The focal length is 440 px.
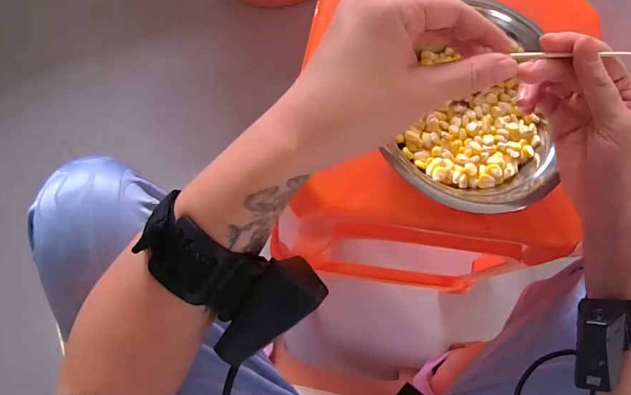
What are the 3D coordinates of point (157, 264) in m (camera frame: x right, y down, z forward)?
(-0.080, 0.033, 0.211)

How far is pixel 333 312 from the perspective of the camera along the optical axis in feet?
2.607

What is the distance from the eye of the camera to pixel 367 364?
0.754 m

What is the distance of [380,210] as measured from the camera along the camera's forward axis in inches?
13.35

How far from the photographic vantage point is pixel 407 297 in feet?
2.617

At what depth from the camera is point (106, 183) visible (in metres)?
0.271

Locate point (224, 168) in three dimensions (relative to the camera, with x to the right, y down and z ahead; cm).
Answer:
(-4.4, -1.4, 21.1)

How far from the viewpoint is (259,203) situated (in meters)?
0.211

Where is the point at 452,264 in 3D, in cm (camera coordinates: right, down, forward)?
(26.1, 13.1, 81.9)

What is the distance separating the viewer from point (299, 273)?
0.229 m

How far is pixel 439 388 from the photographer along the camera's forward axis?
0.593m

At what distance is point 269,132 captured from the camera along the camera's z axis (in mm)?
206
